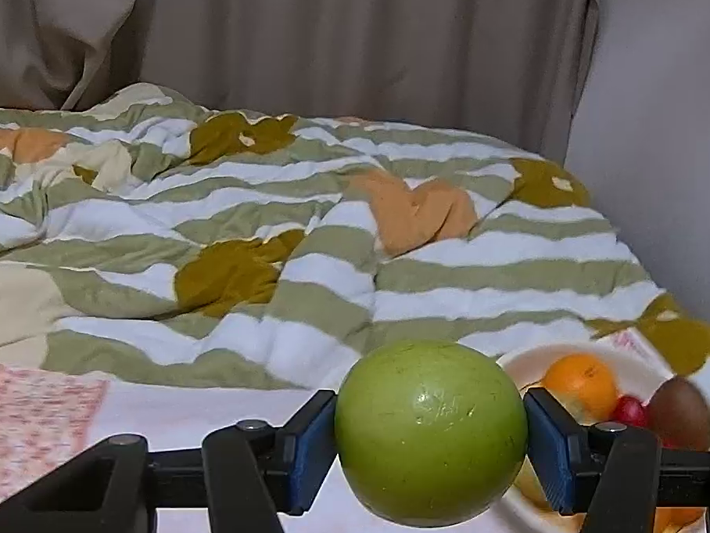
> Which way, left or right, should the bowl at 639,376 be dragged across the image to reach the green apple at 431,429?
left
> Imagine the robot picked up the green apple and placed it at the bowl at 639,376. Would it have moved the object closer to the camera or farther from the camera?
farther
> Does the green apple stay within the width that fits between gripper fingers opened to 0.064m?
yes
